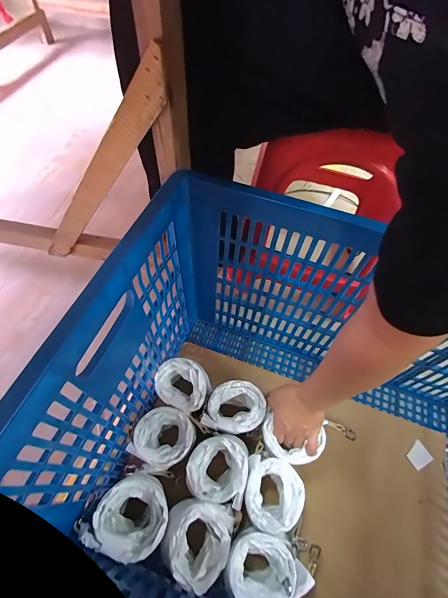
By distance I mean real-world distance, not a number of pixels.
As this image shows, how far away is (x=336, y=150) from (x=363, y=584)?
0.70 meters

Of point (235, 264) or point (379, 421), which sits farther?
point (379, 421)

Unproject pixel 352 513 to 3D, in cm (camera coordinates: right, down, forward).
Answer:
(23.5, 39.1, 53.4)

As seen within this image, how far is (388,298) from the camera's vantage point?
231 mm

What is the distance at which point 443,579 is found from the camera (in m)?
0.48

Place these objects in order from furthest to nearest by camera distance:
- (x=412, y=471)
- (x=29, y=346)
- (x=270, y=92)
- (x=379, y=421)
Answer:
1. (x=29, y=346)
2. (x=379, y=421)
3. (x=412, y=471)
4. (x=270, y=92)

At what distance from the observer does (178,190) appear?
38.3 centimetres

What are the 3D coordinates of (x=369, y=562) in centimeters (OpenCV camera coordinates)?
(24.2, 43.6, 48.5)

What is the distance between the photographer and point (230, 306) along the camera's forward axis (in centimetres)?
62.4

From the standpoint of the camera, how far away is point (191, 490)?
0.47m

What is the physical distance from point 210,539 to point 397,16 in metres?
0.58

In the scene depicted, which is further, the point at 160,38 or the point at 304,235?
the point at 304,235

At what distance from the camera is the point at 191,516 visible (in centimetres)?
41.8

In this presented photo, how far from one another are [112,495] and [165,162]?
0.46 metres

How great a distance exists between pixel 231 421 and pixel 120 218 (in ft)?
1.51

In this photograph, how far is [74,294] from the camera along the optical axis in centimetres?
78.4

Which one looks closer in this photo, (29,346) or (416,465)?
(416,465)

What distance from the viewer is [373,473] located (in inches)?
22.47

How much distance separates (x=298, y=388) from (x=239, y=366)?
0.22 m

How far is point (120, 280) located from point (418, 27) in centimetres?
29.3

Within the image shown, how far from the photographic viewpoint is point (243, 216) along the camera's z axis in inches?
16.16

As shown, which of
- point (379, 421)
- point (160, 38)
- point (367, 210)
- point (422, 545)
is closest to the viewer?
point (160, 38)

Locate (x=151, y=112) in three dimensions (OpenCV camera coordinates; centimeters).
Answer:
(-8.2, -21.0, 33.0)
